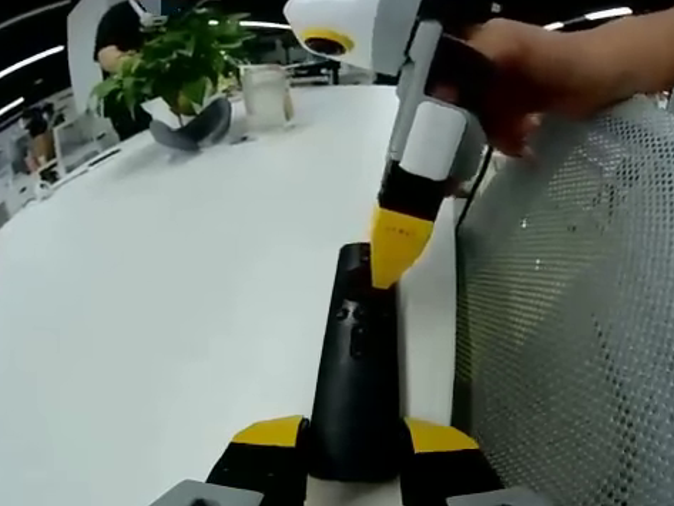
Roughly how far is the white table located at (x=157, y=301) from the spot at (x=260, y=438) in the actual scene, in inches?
Just about 6.3 inches.

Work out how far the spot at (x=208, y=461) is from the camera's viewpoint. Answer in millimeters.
Roughly 107 millimeters.

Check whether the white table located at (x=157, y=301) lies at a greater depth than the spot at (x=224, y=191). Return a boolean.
False

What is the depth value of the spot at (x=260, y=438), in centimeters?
Somewhere near 8.2 centimeters.

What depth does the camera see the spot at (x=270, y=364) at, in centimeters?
I'd say 15.3 centimeters.

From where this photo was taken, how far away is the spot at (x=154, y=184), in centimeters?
Around 40.2 centimeters.

